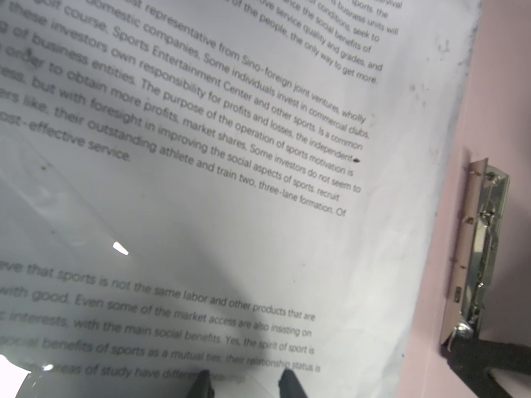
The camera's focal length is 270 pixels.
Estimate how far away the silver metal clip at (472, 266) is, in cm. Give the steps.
Physical size ~ 9.1 cm
Edges: (461, 336), (490, 166)
Size in the image = sqrt((490 - 461)**2 + (336 - 166)**2) = 172 px
Depth = focal length * physical size / size in the image = 270 * 9.1 / 172 = 14.3 cm
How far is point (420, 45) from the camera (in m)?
0.136
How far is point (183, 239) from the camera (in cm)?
9.4
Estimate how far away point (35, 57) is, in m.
0.078
